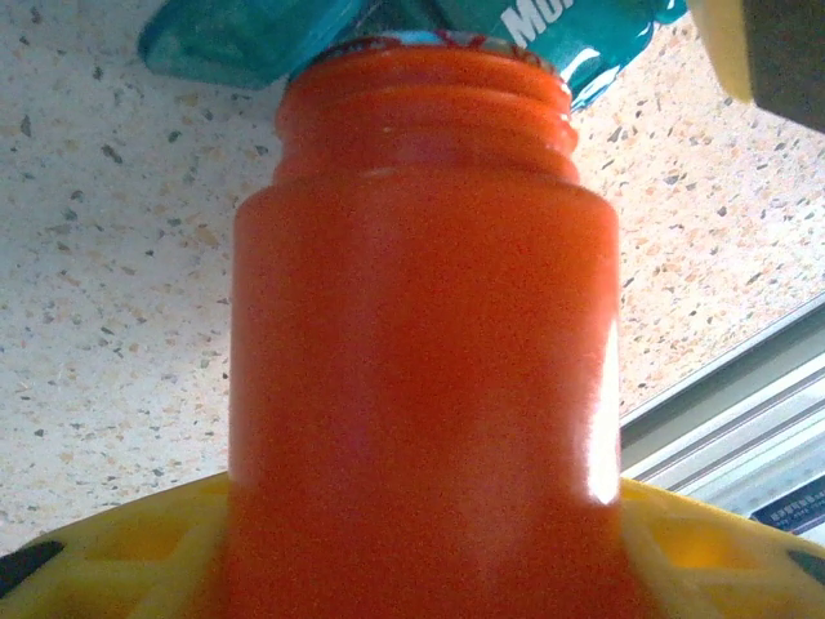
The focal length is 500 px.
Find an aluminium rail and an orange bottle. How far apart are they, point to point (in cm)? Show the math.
Aluminium rail: at (735, 426), depth ≈ 23.0 cm
Orange bottle: at (424, 323), depth ≈ 6.0 cm
Difference in the image plane ≈ 15.7 cm
Depth difference = 23.0 - 6.0 = 17.0 cm
Total distance = √(difference in the image plane² + depth difference²) = √(15.7² + 17.0²) = 23.1 cm
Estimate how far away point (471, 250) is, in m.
0.060
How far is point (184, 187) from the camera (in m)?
0.108
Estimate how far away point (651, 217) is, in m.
0.144
